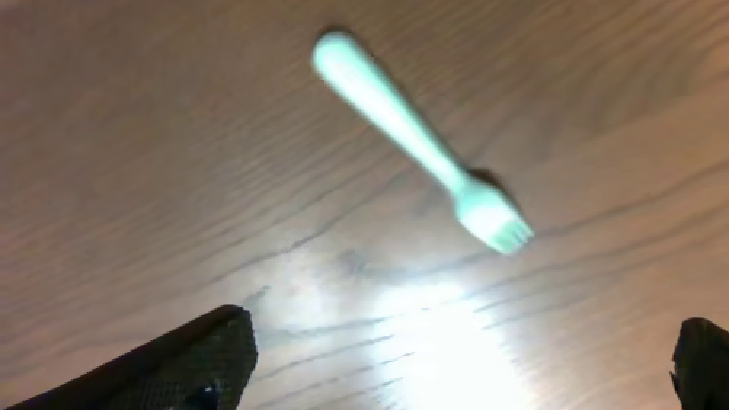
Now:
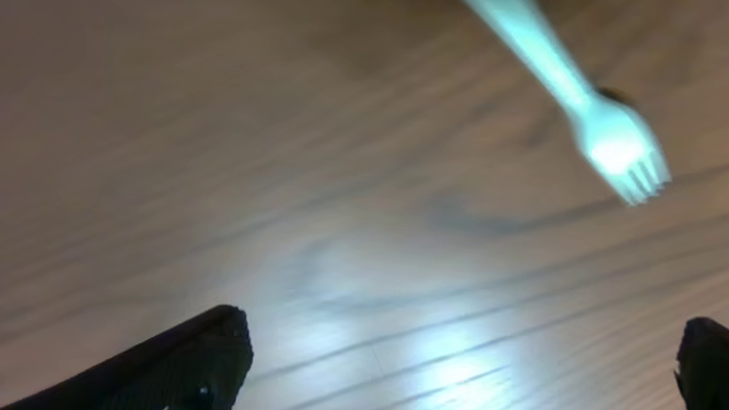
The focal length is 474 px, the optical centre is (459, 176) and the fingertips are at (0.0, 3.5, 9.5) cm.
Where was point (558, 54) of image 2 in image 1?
[435, 146]
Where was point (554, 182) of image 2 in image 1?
[443, 239]
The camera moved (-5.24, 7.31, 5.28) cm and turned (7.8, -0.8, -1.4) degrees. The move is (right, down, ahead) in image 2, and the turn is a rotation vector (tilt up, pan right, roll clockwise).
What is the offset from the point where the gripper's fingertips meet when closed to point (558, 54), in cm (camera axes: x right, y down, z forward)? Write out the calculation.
Same point in image 1: (435, 146)
Lens distortion: small
Corrected for the turn = (435, 146) rotated by (-7.8, 0.8, 1.4) degrees = (442, 210)
Disparity in y = 210 - 54 = 156 px
Pixels from centre = 210 - 176 = 34 px
Depth = (focal length * move down - pixels from centre * move ahead) / disparity = (474 * 7.31 - 34 * 5.28) / 156 = (3464.94 - 179.52) / 156 = 3285.42 / 156 = 21.1 cm
Right of the camera = (x - centre x) * depth / focal length = (558 - 459) * 21.1 / 474 = 4.4 cm
Down from the camera = (y - centre y) * depth / focal length = (54 - 176) * 21.1 / 474 = -5.4 cm
From the fingertips = (right, down, depth) - fingertips = (4.4, -5.4, 21.1) - (0.0, 3.5, 9.5) = (4.4, -8.9, 11.6) cm
If I closed now, would that point be between the fingertips? no
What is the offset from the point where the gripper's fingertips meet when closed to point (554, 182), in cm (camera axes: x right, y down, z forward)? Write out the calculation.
Same point in image 1: (443, 239)
Lens distortion: small
Corrected for the turn = (443, 239) rotated by (-7.8, 0.8, 1.4) degrees = (447, 306)
Disparity in y = 306 - 182 = 124 px
Pixels from centre = 306 - 176 = 130 px
Depth = (focal length * move down - pixels from centre * move ahead) / disparity = (474 * 7.31 - 130 * 5.28) / 124 = (3464.94 - 686.4) / 124 = 2778.54 / 124 = 22.4 cm
Right of the camera = (x - centre x) * depth / focal length = (554 - 459) * 22.4 / 474 = 4.5 cm
Down from the camera = (y - centre y) * depth / focal length = (182 - 176) * 22.4 / 474 = 0.3 cm
From the fingertips = (right, down, depth) - fingertips = (4.5, 0.3, 22.4) - (0.0, 3.5, 9.5) = (4.5, -3.2, 12.9) cm
If I closed now, would that point be between the fingertips? no
